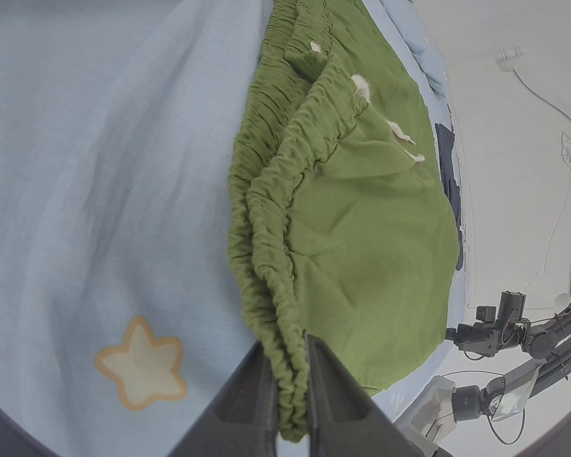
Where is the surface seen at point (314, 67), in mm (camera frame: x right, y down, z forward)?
(16, -90, 107)

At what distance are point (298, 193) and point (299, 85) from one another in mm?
64

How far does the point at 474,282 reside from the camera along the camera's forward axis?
73.3cm

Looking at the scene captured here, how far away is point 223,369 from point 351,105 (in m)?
0.138

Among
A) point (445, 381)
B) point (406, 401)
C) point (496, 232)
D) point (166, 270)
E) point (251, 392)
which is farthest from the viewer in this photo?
point (496, 232)

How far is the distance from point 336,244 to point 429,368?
17.15 inches

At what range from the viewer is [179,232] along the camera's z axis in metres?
0.084

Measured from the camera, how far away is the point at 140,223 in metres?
0.074

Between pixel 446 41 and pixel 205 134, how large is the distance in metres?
1.861

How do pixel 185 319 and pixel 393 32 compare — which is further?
pixel 393 32

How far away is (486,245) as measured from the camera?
727mm

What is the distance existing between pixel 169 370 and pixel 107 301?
1.45 inches

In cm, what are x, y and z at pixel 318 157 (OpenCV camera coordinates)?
(1.6, -3.3, 10.1)

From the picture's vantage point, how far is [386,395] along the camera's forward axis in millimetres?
222

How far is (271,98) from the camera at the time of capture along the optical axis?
0.107 metres

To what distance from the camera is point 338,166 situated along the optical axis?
11.2cm

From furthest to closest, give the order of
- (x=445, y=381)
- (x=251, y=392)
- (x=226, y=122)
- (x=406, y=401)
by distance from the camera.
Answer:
(x=445, y=381) > (x=406, y=401) > (x=226, y=122) > (x=251, y=392)

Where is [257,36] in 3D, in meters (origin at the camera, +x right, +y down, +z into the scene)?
(-0.018, -0.122, 0.114)

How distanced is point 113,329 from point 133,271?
0.023 metres

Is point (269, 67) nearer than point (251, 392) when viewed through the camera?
No

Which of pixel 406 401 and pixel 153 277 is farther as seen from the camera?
pixel 406 401

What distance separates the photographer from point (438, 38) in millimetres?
1032

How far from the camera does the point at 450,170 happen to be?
563 mm
